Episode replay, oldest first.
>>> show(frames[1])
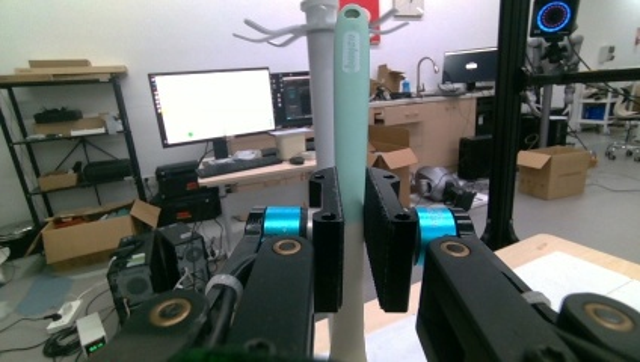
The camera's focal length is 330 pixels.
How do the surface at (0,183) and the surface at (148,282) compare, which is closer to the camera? Of the surface at (0,183) and the surface at (148,282), the camera is closer to the surface at (148,282).
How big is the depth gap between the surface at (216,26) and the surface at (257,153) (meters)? From the camera, the surface at (216,26) is more distant than the surface at (257,153) by 0.81 m.
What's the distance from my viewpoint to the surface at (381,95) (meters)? Looking through the camera, the surface at (381,95) is about 3.34 m away.
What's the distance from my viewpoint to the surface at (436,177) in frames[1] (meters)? Along the camera's viewing axis, the surface at (436,177) in frames[1] is 2.72 m out.
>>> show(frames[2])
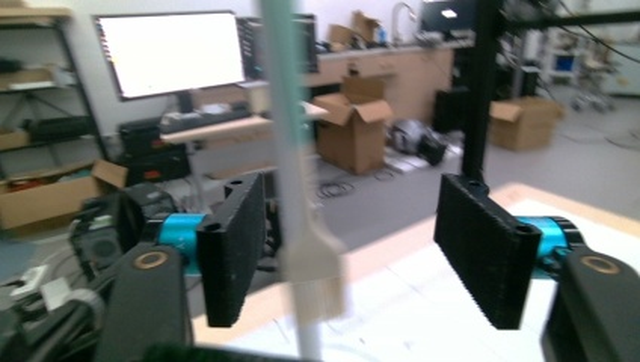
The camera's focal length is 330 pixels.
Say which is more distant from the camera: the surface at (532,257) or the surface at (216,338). Of the surface at (532,257) and the surface at (216,338), the one with the larger depth is the surface at (216,338).
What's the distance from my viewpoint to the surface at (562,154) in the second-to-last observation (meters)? The distance from the camera to the surface at (562,154) in the second-to-last observation is 2.62 m.
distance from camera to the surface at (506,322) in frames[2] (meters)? Measured from the camera, the surface at (506,322) in frames[2] is 0.08 m away.
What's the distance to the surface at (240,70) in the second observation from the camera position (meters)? The distance from the camera to the surface at (240,70) in the second observation is 1.82 m.
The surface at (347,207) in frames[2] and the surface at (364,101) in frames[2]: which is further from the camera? Given the surface at (347,207) in frames[2] and the surface at (364,101) in frames[2], the farther one from the lens is the surface at (364,101) in frames[2].
